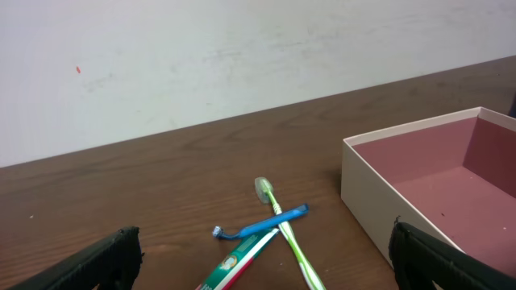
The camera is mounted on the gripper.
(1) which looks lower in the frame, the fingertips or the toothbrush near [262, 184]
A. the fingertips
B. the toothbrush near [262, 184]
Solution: A
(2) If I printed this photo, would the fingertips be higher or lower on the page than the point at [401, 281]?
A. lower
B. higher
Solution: B
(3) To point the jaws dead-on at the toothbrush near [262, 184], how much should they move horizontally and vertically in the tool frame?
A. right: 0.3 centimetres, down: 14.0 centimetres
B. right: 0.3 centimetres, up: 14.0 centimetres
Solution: A
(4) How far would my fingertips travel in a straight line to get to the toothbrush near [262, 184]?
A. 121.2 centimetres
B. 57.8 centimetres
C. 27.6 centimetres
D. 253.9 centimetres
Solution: C
